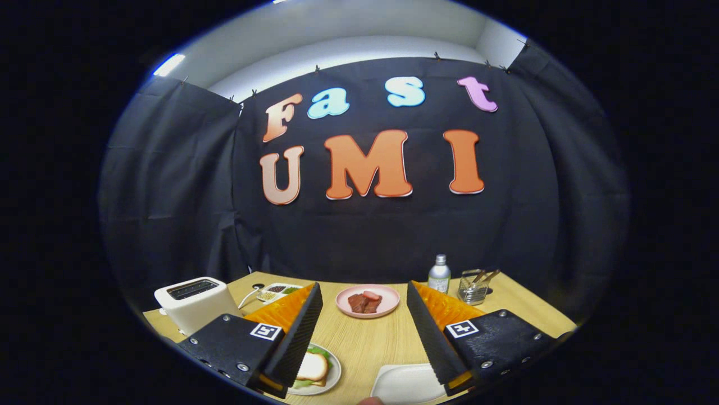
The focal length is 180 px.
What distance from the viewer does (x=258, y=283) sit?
66.2 centimetres

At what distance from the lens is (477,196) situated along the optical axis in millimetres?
675

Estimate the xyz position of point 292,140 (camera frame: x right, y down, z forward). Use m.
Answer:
(-0.399, -0.444, 0.905)

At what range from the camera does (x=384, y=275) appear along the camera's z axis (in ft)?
2.523

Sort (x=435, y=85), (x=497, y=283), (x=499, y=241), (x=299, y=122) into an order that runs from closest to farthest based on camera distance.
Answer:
(x=497, y=283), (x=499, y=241), (x=435, y=85), (x=299, y=122)

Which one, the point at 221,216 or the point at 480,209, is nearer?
the point at 480,209

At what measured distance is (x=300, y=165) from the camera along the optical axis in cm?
88.3

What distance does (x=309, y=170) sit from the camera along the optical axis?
86.7cm

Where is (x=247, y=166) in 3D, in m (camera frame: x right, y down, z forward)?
(-0.778, -0.334, 1.022)

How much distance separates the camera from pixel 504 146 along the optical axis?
635mm

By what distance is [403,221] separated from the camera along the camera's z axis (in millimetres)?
751

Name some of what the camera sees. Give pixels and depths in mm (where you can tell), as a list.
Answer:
- wooden table (370, 340): 338 mm
- tray (402, 383)
- small divided dish (277, 291): 575 mm
- bottle (439, 274): 425 mm
- plate (331, 378)
- toaster (194, 303)

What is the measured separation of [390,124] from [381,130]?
0.054m

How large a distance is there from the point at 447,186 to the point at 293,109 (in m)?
1.012

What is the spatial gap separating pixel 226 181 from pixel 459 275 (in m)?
1.532

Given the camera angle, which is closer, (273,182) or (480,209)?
(480,209)

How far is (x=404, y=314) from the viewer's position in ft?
1.441

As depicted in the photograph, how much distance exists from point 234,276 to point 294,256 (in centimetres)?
51.7
